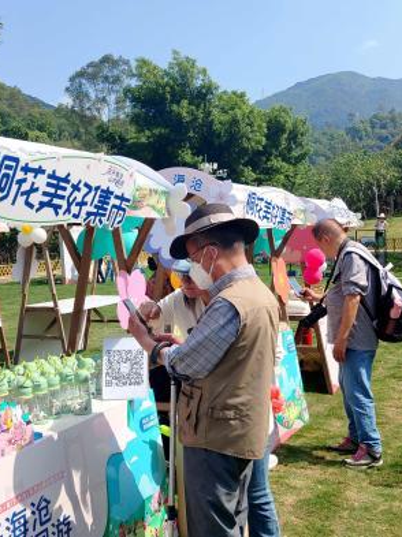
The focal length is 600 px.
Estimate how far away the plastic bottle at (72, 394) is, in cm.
321.5
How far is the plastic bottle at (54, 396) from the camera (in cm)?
316.0
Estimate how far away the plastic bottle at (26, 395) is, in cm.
305.5
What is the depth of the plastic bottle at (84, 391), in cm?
323.6
